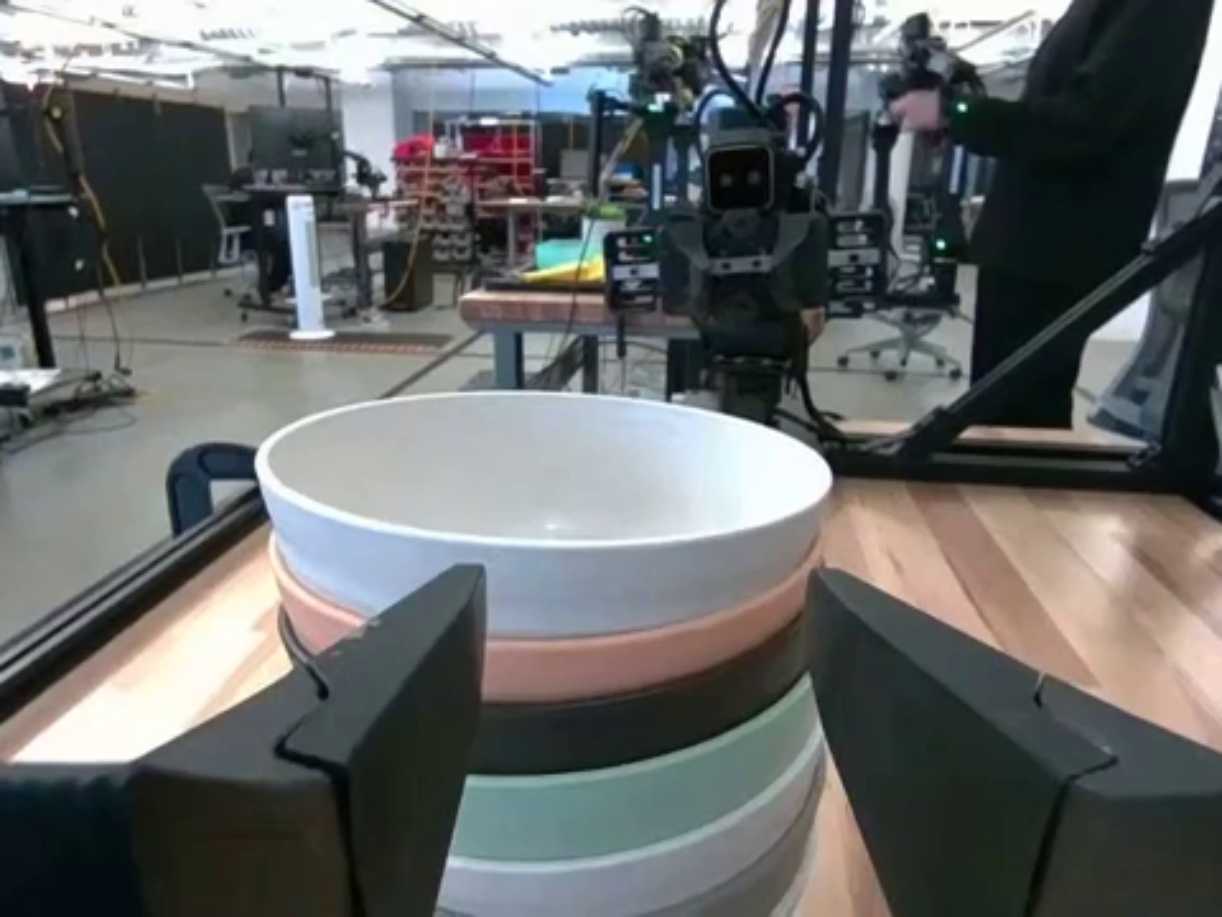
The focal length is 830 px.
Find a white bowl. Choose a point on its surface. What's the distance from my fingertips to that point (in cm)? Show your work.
Where the fingertips would meet: pixel (662, 610), depth ≈ 11.0 cm
White bowl: pixel (627, 508), depth ≈ 29.0 cm
Forward = object depth - fingertip depth = 29.0 - 11.0 = 18.0 cm
Right of the fingertips ≈ 0.4 cm
Down from the fingertips ≈ -0.4 cm
Distance = sqrt(forward^2 + right^2 + down^2) = sqrt(18.0^2 + 0.4^2 + (-0.4)^2) = 18.0 cm
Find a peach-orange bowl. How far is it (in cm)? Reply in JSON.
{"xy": [617, 663], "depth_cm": 16.9}
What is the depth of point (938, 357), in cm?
407.9
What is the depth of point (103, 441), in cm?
353.2
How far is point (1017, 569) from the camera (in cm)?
55.1
